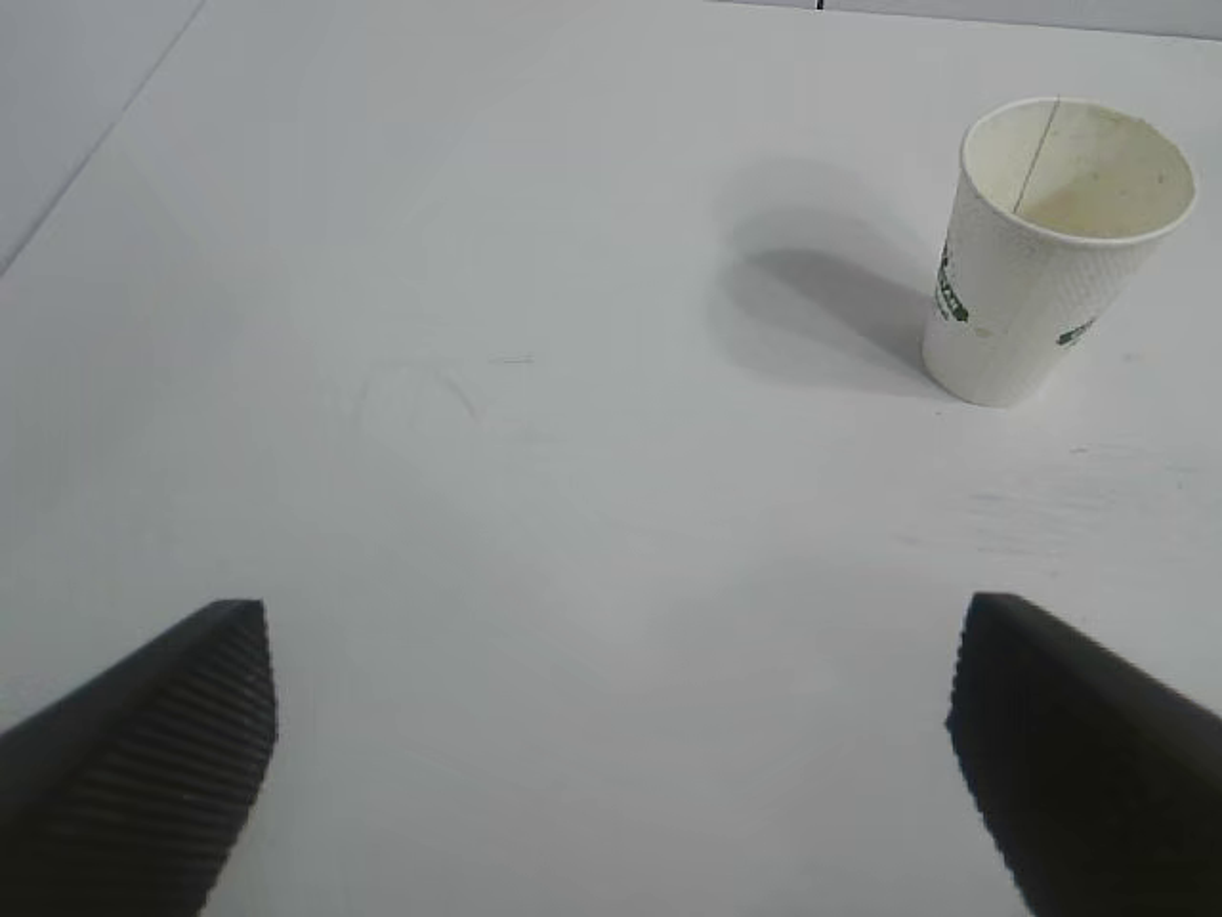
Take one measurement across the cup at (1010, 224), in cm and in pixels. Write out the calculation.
Real size ≈ 7.8 cm
Opposite edges: (958, 179), (1107, 307)
Size in the image = √((1107 − 958)² + (307 − 179)²) = 196 px
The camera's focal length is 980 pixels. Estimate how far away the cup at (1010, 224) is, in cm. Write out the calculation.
Distance from the camera = focal length × real size / size in the image = 980 × 7.8 / 196 = 39.0 cm
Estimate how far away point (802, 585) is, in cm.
40.7
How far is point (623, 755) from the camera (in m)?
0.365
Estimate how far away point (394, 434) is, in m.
0.451
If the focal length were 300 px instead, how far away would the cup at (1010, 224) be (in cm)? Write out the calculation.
Distance from the camera = focal length × real size / size in the image = 300 × 7.8 / 196 = 11.9 cm
